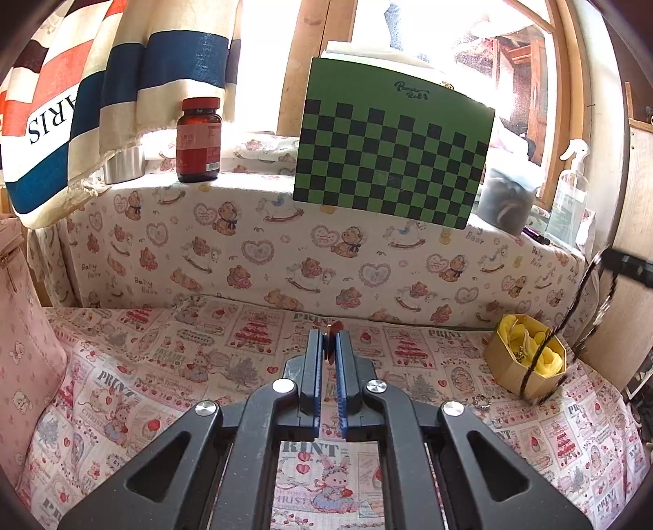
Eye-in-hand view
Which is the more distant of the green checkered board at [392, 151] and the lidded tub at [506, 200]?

The lidded tub

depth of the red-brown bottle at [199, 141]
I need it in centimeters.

Approx. 22.4cm

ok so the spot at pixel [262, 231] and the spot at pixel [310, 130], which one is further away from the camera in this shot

The spot at pixel [262, 231]

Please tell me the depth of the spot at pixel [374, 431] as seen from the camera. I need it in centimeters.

Approx. 6.3cm

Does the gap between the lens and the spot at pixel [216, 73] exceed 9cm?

Yes

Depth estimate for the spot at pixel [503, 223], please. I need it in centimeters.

Approx. 26.9cm

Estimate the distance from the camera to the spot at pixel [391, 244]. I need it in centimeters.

Approx. 26.0cm

